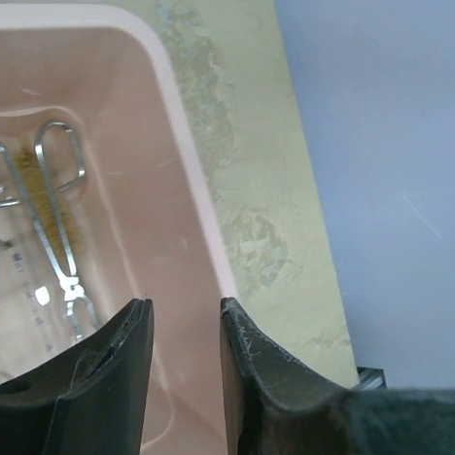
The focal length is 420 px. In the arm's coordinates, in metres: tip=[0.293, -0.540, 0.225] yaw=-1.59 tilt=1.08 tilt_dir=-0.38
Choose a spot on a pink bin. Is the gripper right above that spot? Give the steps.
Pink bin: at (158, 225)
Spot straight below the gripper: (45, 300)
Error right in the picture ≈ 0.042 m
Error up in the picture ≈ 0.049 m
Picture right, in the arm's axes = (cos(yaw), sin(yaw)) = (cos(-1.59), sin(-1.59)) = (-0.019, -1.000)
Picture up, in the arm's axes = (-sin(yaw), cos(yaw)) = (1.000, -0.019)
Move = error right × picture right + error up × picture up = 0.042 × (-0.019, -1.000) + 0.049 × (1.000, -0.019) = (0.048, -0.043) m
New position = tip + move = (0.293, -0.540) + (0.048, -0.043) = (0.341, -0.583) m
Distance to move = √(0.048² + (-0.043)²) = 0.064 m
Lined up (within 0.02 m)? 0.064 ≥ 0.02, so no
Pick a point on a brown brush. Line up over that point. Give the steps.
Brown brush: at (44, 198)
Spot straight below the gripper: (45, 300)
Error right in the picture ≈ -0.006 m
Error up in the picture ≈ 0.077 m
Picture right, in the arm's axes = (cos(yaw), sin(yaw)) = (cos(-1.59), sin(-1.59)) = (-0.019, -1.000)
Picture up, in the arm's axes = (-sin(yaw), cos(yaw)) = (1.000, -0.019)
Move = error right × picture right + error up × picture up = -0.006 × (-0.019, -1.000) + 0.077 × (1.000, -0.019) = (0.077, 0.005) m
New position = tip + move = (0.293, -0.540) + (0.077, 0.005) = (0.370, -0.535) m
Distance to move = √(0.077² + 0.005²) = 0.077 m
Already lined up (within 0.02 m)? 0.077 ≥ 0.02, so no
